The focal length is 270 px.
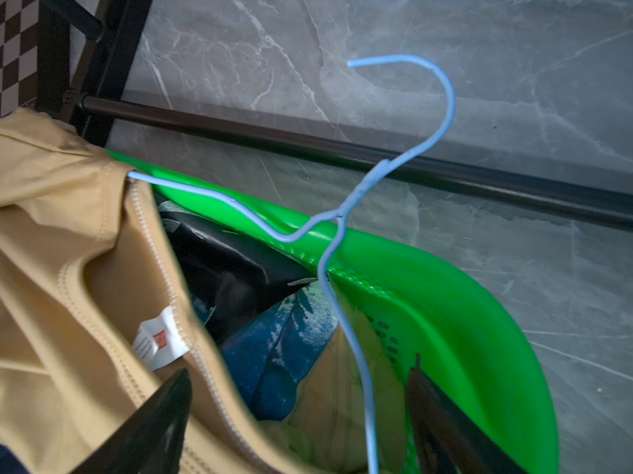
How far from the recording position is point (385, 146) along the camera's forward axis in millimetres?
226

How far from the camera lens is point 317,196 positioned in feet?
0.773

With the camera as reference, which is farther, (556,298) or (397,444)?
(556,298)

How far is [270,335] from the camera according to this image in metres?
0.146

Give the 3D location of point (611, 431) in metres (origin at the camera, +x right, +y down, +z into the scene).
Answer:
(0.176, 0.109, 0.175)

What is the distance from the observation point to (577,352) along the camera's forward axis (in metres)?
0.183

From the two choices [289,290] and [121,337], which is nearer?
[121,337]

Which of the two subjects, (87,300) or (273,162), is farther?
(273,162)

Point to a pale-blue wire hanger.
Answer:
(359, 192)

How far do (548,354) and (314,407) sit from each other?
16.0 centimetres

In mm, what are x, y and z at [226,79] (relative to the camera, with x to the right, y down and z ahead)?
(-97, -158, 275)

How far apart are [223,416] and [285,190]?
17.2 cm

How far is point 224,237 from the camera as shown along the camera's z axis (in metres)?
0.166

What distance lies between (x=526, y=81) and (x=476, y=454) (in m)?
0.241

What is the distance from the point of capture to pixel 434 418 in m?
0.081

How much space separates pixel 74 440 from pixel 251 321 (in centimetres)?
10.0

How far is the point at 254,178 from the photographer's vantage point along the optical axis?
25.4 centimetres

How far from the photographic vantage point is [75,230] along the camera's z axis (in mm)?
155
